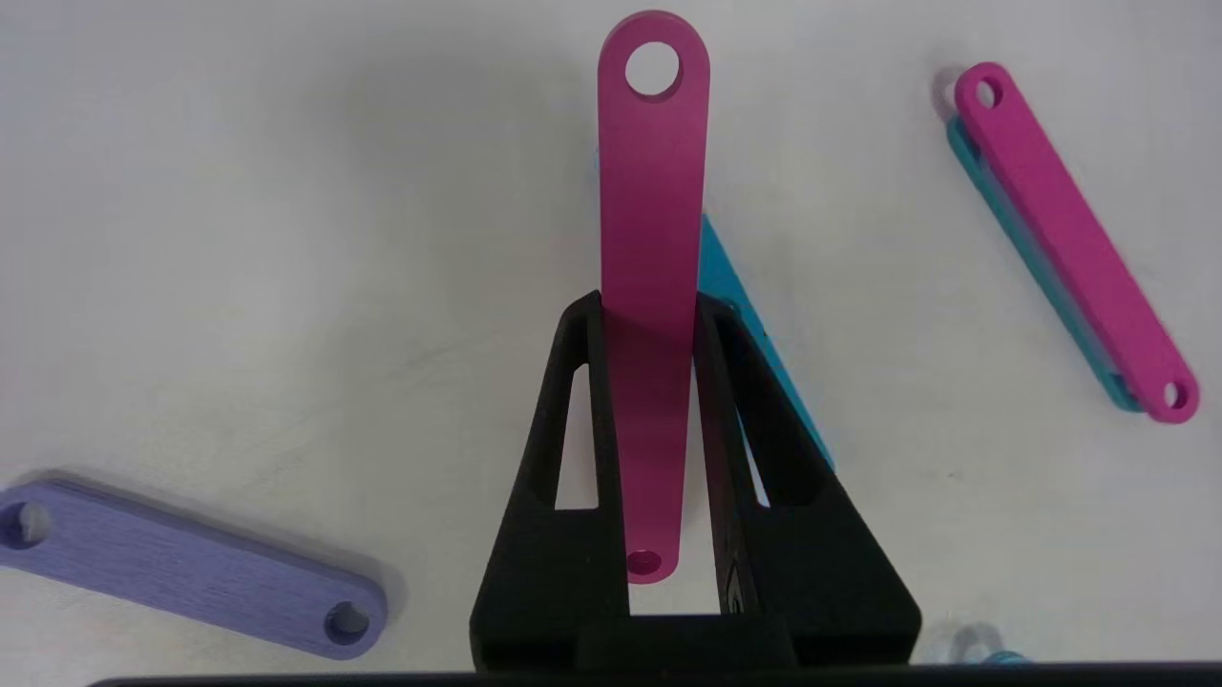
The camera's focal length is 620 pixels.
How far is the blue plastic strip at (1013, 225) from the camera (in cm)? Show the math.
Real size ≈ 11.1 cm
Edges: (949, 123), (1130, 411)
Size in pixels = sqrt((1130 - 949)^2 + (411 - 123)^2) = 340 px
Depth = focal length * real size / size in pixels = 620 * 11.1 / 340 = 20.2 cm
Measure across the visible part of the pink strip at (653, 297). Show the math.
Real size ≈ 1.8 cm
Edges: (602, 297), (695, 297)
Size in pixels = 695 - 602 = 93 px
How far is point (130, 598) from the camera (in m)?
0.137
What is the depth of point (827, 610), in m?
0.067
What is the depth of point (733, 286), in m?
0.170
